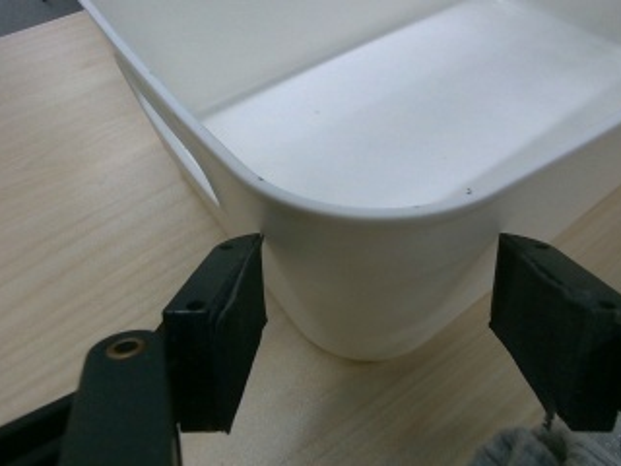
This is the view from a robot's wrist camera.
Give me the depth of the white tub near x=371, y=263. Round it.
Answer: 8 centimetres.
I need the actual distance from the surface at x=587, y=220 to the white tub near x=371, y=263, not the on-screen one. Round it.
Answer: 15 centimetres.
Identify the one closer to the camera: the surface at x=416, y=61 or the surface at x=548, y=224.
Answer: The surface at x=548, y=224.
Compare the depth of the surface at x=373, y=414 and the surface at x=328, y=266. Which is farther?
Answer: The surface at x=373, y=414.
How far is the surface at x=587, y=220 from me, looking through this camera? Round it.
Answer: 18 centimetres.
